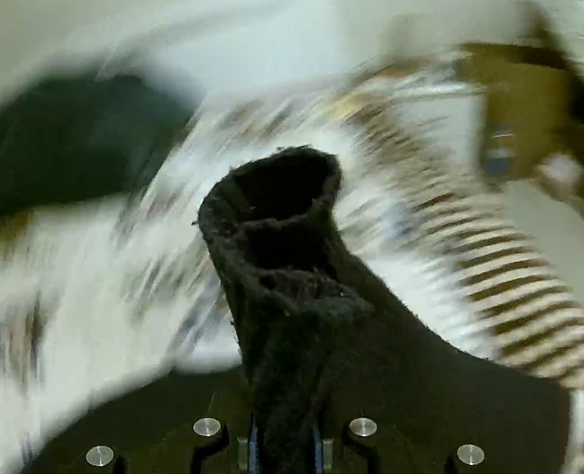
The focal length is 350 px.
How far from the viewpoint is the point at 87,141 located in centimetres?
82.4

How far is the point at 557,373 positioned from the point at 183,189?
2.567 ft

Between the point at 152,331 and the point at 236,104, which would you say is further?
the point at 236,104

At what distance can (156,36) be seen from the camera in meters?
1.206

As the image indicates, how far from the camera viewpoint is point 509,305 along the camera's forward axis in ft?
1.298

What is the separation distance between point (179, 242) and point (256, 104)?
728mm

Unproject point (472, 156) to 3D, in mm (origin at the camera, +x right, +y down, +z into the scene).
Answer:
(884, -415, 1535)

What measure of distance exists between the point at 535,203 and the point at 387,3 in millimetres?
1164

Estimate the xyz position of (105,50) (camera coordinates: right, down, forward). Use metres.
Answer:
(-0.787, -0.816, 1.188)

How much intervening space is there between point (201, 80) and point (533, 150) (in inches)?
64.91

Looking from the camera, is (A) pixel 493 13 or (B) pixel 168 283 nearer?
(B) pixel 168 283

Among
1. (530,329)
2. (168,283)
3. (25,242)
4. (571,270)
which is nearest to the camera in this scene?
(530,329)

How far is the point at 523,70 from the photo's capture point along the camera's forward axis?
119.7cm

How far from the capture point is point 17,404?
1.262ft

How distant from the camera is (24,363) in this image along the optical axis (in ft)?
1.472

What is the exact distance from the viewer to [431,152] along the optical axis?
73.5cm

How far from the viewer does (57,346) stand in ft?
1.545
